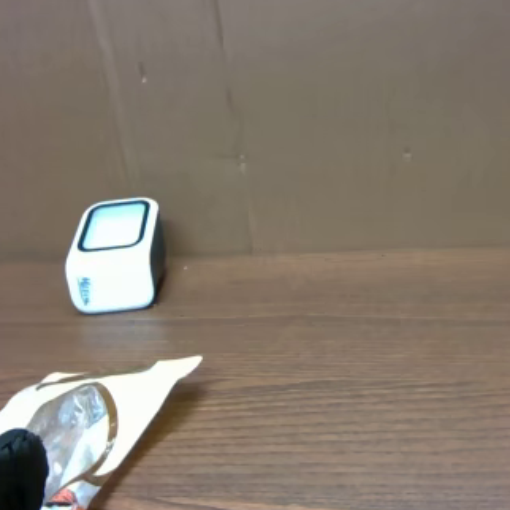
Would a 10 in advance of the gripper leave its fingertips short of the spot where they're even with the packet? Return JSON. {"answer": false}
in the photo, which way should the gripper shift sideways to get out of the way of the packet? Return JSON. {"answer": "right"}
